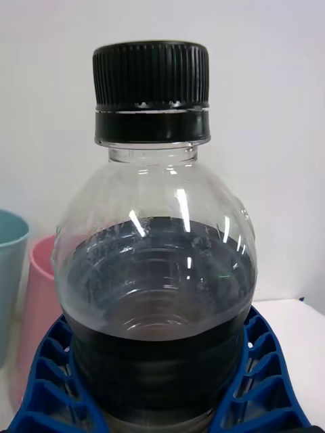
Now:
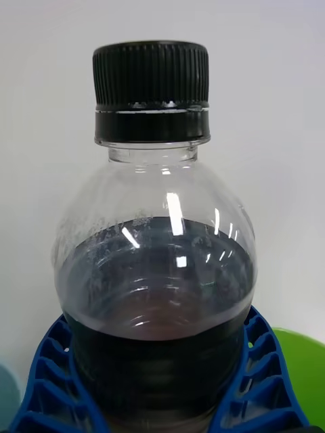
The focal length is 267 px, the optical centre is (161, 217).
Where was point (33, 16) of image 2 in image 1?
[79, 22]
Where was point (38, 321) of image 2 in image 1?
[41, 206]
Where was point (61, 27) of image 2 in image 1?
[93, 31]
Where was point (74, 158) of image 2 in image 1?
[85, 106]
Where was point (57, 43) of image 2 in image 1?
[89, 39]
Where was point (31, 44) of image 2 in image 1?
[74, 37]
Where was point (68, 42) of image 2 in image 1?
[95, 40]
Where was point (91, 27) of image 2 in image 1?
[109, 35]
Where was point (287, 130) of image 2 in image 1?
[223, 124]
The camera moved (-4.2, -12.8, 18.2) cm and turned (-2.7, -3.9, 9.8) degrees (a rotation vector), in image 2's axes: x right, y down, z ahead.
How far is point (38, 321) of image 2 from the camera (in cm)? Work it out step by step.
Match in image 1: (41, 206)
Lens distortion: small
Corrected for the turn = (41, 206) rotated by (2.7, 3.9, -9.8) degrees = (61, 212)
Parallax in y = 212 - 321 = -109 px
Pixels from centre = 212 - 217 = -5 px
Depth = (focal length * move down - pixels from centre * move ahead) / parallax = (267 * (-12.8) - (-5) * 18.2) / (-109) = (-3417.6 - (-91)) / (-109) = -3326.6 / (-109) = 30.5 cm
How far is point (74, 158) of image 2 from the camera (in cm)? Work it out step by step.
Match in image 1: (85, 106)
Lens distortion: small
Corrected for the turn = (85, 106) rotated by (2.7, 3.9, -9.8) degrees = (84, 106)
Parallax in y = 106 - 158 = -52 px
Pixels from centre = 106 - 217 = -111 px
Depth = (focal length * move down - pixels from centre * move ahead) / parallax = (267 * (-12.8) - (-111) * 18.2) / (-52) = (-3417.6 - (-2020.2)) / (-52) = -1397.4 / (-52) = 26.9 cm
